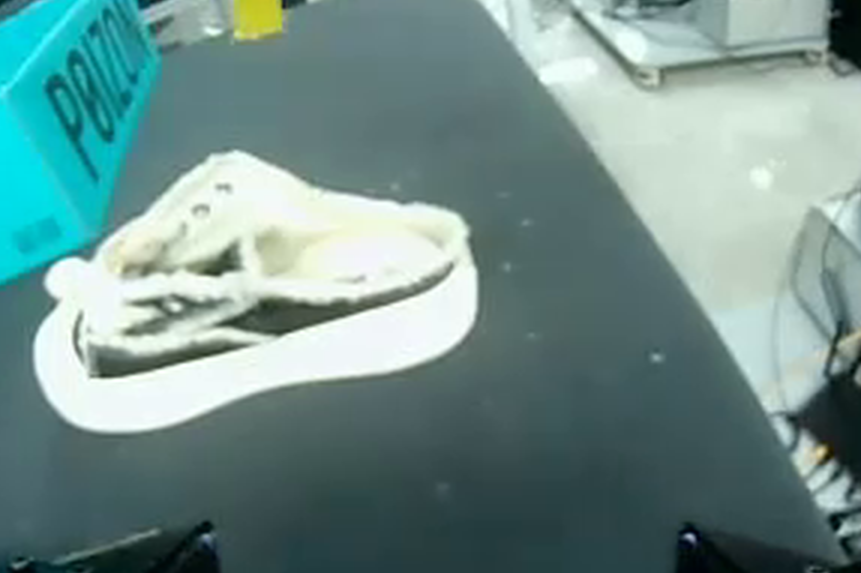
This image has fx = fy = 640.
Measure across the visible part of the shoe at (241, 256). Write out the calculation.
True span ≈ 12.4 cm
Opposite edges: (217, 158), (273, 388)
Span in the image = √((273 − 217)² + (388 − 158)²) = 237 px
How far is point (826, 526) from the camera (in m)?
0.225
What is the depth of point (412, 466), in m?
0.285
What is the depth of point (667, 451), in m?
0.265
